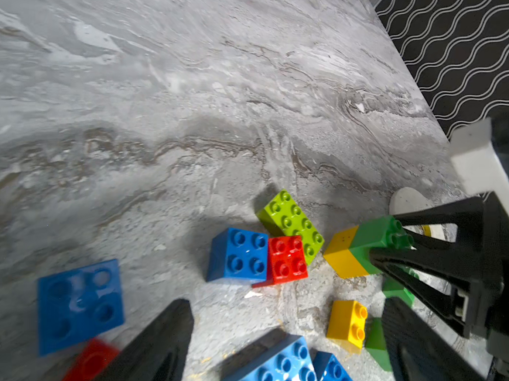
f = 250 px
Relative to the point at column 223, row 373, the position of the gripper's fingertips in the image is higher.
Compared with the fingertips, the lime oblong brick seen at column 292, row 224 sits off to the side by 0.1 inches to the right.
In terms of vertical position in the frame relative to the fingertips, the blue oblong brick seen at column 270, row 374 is further down.
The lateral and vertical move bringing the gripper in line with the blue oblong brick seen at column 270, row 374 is 0.5 inches to the left and 4.0 inches down.
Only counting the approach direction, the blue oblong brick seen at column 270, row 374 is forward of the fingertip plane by 1.2 inches.
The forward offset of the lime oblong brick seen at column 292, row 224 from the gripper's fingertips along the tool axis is 4.7 inches.
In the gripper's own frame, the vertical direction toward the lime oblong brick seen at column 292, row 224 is down.
